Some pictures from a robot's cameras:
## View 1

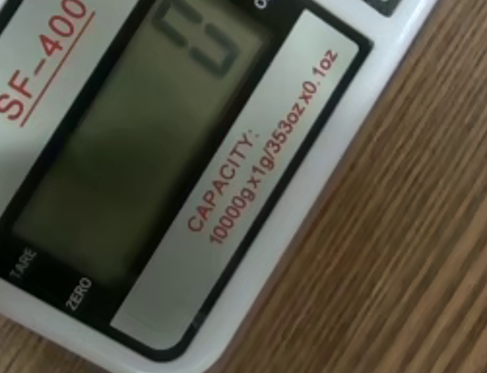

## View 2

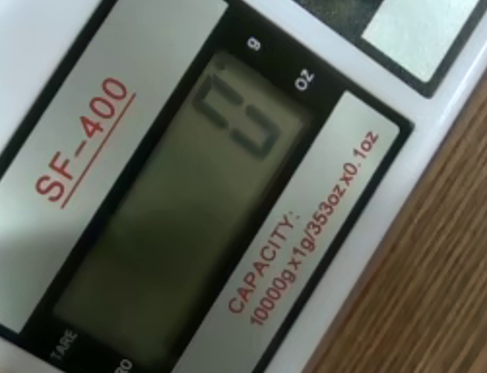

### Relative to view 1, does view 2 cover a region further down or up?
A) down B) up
B

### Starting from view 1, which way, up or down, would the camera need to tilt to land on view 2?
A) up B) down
A

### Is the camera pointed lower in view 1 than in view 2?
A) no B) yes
B

